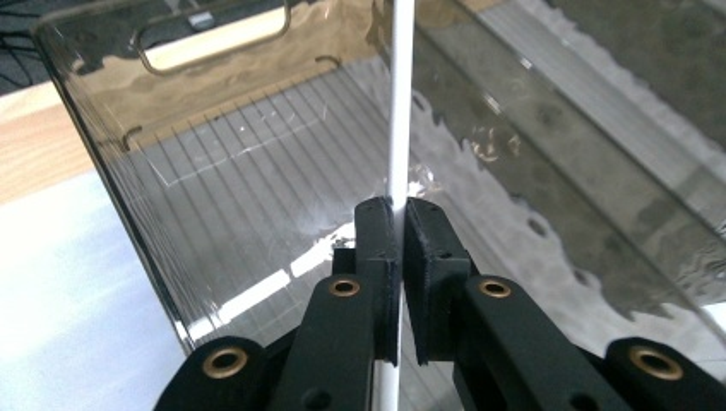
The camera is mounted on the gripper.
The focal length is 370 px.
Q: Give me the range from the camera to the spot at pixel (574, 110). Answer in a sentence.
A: The spot at pixel (574, 110) sits 17.4 centimetres from the camera.
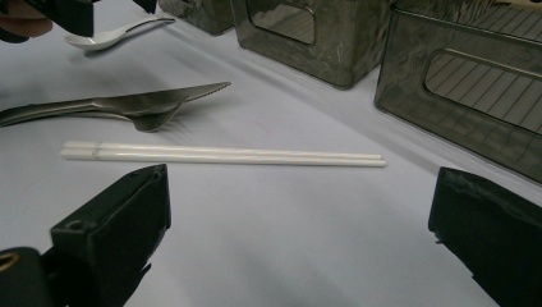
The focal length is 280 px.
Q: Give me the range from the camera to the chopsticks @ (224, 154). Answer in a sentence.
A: The chopsticks @ (224, 154) sits 20.8 centimetres from the camera.
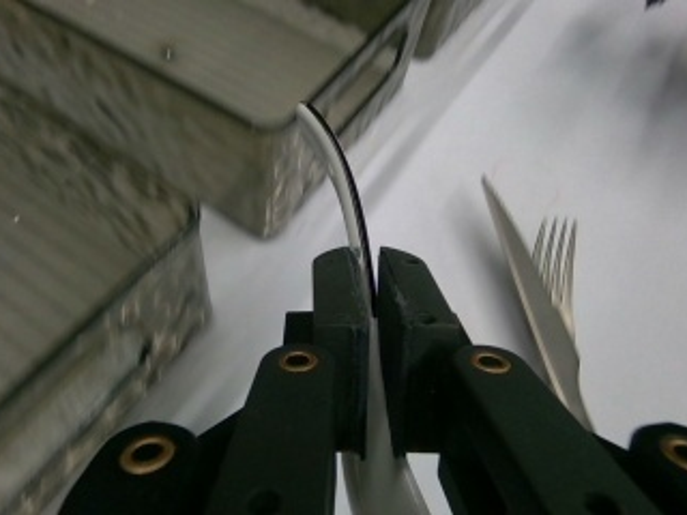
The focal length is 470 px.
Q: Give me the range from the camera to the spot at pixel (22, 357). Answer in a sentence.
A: The spot at pixel (22, 357) sits 18.2 centimetres from the camera.
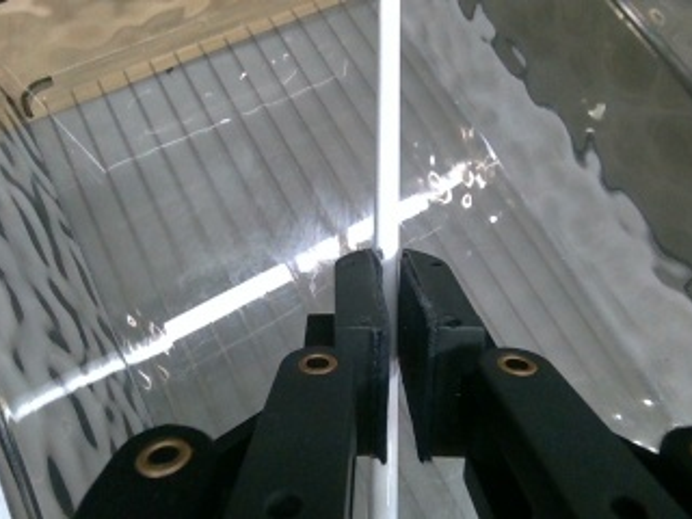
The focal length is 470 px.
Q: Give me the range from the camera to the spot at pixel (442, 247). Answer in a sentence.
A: The spot at pixel (442, 247) sits 16.8 centimetres from the camera.
